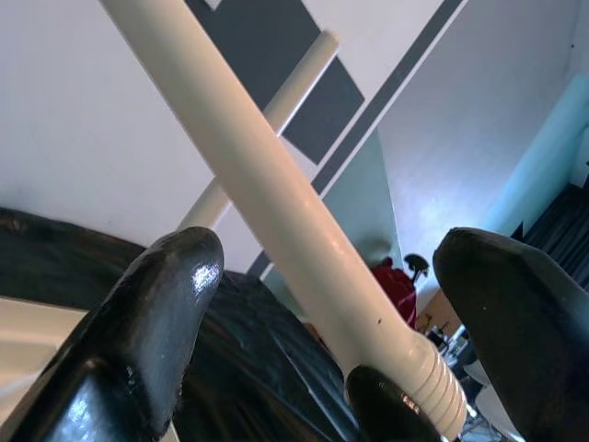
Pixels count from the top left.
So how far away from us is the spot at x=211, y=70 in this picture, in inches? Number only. 4.3
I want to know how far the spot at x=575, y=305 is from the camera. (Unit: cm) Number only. 6.5
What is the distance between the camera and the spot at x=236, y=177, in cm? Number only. 9.8
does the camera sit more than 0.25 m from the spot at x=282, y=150 No.
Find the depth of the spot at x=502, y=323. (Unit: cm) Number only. 7.8
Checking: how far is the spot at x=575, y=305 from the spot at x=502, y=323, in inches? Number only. 0.6
